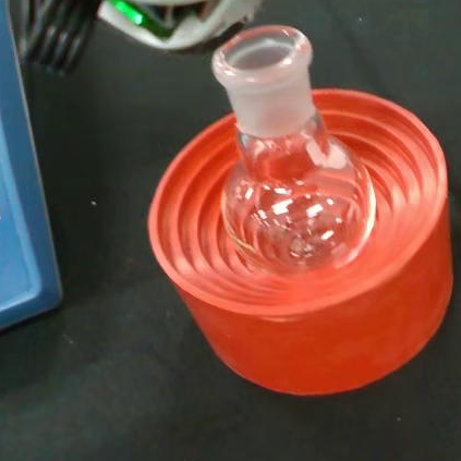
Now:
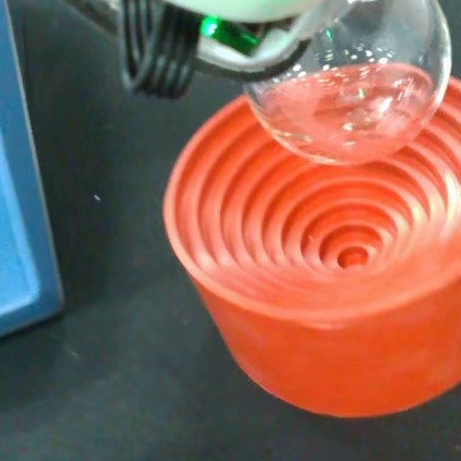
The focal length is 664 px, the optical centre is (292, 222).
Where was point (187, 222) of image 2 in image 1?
[168, 228]
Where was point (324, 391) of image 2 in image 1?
[284, 373]
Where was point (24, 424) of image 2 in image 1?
[28, 404]
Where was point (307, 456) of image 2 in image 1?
[271, 429]
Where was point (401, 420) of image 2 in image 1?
[352, 398]
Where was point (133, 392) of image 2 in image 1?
[123, 376]
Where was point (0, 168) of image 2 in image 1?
[6, 179]
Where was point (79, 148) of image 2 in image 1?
[76, 157]
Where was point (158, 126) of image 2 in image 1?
[148, 137]
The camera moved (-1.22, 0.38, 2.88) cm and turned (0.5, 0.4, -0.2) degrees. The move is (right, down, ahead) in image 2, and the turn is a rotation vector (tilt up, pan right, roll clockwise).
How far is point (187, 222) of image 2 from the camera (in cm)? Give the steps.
Match in image 1: (168, 228)
Lens distortion: small
Without the rotation = (168, 228) rotated by (-0.5, -0.4, 0.2) degrees = (163, 233)
Shift in x = 163 − 187 = -24 px
Pixels from centre = 163 − 292 = -129 px
Depth = (focal length × move right − pixels from centre × move ahead) ÷ shift = (664 × (-1.22) − (-129) × 2.88) ÷ (-24) = (-810.08 − (-371.52)) ÷ (-24) = -438.56 ÷ (-24) = 18.3 cm
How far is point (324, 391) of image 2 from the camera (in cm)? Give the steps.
Match in image 1: (284, 373)
Lens distortion: small
Without the rotation = (284, 373) rotated by (-0.5, -0.4, 0.2) degrees = (279, 379)
Shift in x = 279 − 324 = -45 px
Pixels from centre = 279 − 292 = -13 px
Depth = (focal length × move right − pixels from centre × move ahead) ÷ shift = (664 × (-1.22) − (-13) × 2.88) ÷ (-45) = (-810.08 − (-37.44)) ÷ (-45) = -772.64 ÷ (-45) = 17.2 cm
